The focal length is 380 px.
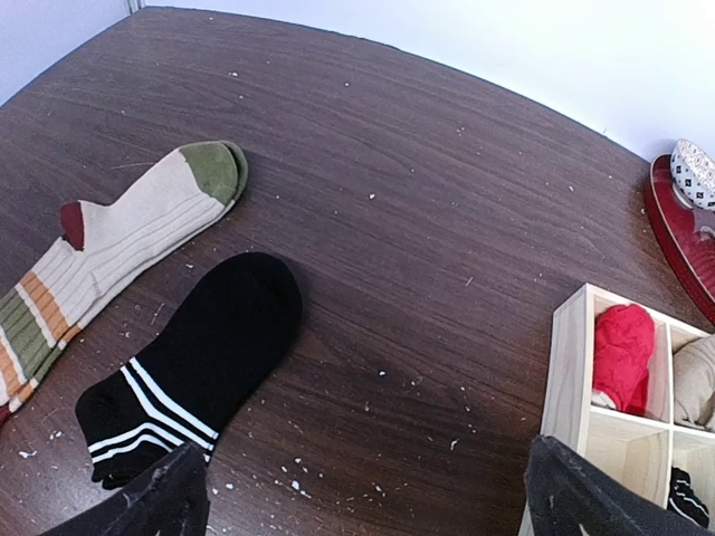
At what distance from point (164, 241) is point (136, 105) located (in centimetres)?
22.7

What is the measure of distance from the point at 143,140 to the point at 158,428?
0.933 feet

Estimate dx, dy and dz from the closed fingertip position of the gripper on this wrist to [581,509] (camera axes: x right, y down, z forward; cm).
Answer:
(4.8, 0.1, -2.8)

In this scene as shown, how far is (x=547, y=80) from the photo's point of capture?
446 millimetres

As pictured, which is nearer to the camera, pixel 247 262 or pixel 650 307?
pixel 247 262

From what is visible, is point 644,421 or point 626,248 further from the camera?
point 626,248

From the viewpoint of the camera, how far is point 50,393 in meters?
0.196

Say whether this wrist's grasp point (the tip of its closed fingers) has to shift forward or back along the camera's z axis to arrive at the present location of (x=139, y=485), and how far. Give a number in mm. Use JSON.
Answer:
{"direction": "back", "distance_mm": 26}

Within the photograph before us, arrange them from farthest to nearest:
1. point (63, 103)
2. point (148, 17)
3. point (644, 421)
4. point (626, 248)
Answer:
1. point (148, 17)
2. point (63, 103)
3. point (626, 248)
4. point (644, 421)

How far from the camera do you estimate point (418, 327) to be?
0.859 feet

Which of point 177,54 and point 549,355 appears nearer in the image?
point 549,355

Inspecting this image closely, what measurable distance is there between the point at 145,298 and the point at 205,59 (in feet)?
1.148

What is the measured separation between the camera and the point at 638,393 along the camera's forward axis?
213 millimetres

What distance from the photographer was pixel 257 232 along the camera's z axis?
28.8cm

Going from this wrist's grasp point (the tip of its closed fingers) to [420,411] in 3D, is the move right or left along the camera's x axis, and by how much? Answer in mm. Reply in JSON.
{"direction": "right", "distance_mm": 36}

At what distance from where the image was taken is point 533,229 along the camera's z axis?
12.84 inches

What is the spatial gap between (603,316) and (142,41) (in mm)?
682

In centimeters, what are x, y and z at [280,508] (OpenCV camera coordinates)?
(-4.8, 14.3, 18.9)

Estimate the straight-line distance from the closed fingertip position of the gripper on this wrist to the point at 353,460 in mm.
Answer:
134

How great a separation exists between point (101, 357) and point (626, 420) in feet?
1.170

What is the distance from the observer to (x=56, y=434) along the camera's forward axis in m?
0.183

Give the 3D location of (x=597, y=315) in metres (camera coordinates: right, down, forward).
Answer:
(0.173, 0.037, 0.242)

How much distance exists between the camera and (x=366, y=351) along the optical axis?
249mm

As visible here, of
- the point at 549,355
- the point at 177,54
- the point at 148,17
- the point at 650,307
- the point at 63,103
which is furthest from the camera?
the point at 148,17

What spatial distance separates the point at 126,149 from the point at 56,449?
285 millimetres

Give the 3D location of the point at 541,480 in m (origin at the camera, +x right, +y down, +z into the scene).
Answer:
(0.049, 0.059, 0.085)

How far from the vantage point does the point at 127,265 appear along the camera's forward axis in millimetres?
246
